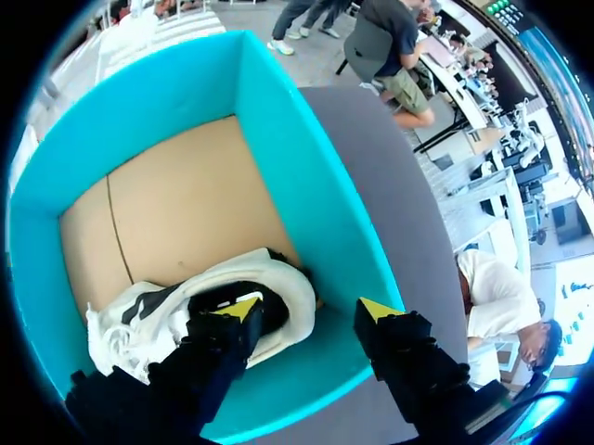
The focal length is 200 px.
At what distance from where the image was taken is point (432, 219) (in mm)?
339

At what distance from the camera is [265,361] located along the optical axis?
6.24 inches

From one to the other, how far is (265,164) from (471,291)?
982mm

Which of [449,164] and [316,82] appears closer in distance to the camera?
[316,82]

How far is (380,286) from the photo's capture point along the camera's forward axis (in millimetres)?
114

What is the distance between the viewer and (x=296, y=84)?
124.4cm

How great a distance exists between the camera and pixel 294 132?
0.401 feet

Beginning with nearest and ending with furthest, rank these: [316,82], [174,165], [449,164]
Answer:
1. [174,165]
2. [316,82]
3. [449,164]

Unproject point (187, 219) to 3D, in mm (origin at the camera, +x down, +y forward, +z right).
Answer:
(-10, 192, -138)

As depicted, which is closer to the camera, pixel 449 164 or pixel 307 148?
pixel 307 148

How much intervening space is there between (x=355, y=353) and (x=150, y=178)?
281 mm

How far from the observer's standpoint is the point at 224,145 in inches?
8.49

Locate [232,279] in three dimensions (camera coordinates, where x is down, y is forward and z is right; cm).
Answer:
(3.4, 11.9, -5.1)

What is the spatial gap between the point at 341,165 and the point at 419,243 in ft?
0.910

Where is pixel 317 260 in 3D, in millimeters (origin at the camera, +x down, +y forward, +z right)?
(31, 187, 8)

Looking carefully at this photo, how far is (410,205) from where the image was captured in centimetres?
32.0

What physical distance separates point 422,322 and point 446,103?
198.8 centimetres

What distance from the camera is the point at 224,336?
0.061 m

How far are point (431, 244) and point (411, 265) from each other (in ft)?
0.242

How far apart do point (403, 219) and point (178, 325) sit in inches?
13.13

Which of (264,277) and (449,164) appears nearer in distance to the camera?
(264,277)

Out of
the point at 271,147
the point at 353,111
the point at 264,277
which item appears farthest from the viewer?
the point at 353,111

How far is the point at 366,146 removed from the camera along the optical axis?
1.008 ft
